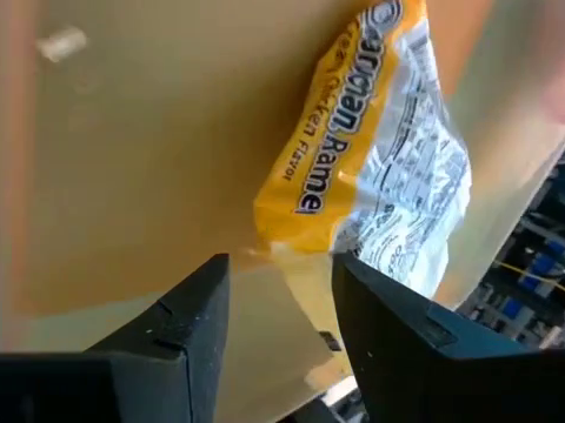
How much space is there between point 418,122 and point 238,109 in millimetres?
63

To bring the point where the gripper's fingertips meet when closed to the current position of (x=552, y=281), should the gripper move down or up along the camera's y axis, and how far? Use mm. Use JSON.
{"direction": "down", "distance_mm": 474}

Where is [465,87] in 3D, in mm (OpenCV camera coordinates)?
(106, -72, 231)

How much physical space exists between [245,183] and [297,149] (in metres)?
0.034

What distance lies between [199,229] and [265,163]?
37mm

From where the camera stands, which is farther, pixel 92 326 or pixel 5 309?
pixel 92 326

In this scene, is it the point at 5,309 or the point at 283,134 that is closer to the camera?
the point at 5,309

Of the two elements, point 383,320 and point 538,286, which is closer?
point 383,320

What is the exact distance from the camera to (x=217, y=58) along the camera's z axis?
117mm

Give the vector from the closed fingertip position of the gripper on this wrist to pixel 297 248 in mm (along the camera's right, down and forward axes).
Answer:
(2, -7, 8)

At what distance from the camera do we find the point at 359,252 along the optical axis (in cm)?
12.6

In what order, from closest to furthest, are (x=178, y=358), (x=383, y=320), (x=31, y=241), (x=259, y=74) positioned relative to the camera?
(x=178, y=358) → (x=383, y=320) → (x=31, y=241) → (x=259, y=74)

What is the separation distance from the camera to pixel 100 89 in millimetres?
98

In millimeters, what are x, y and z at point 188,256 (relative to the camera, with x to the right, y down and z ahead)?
(-37, 18, 148)

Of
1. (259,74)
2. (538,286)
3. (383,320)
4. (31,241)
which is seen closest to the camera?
(383,320)

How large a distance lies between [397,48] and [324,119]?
3.6 cm

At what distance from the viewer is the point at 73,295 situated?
0.400 ft

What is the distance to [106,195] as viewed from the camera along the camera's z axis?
0.114m

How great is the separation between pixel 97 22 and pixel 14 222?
57 millimetres

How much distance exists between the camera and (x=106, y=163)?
0.359 ft

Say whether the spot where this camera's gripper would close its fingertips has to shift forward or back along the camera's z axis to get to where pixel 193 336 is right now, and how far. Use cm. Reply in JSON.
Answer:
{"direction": "back", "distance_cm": 4.9}

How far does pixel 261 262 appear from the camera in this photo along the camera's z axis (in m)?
0.180

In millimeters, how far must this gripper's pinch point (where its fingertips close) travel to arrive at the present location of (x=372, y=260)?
35

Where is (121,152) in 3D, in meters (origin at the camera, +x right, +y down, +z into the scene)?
(-0.048, -0.018, 0.111)

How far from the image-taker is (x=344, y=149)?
0.405 ft

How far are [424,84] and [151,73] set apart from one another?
3.67 inches

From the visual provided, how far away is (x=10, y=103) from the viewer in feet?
0.282
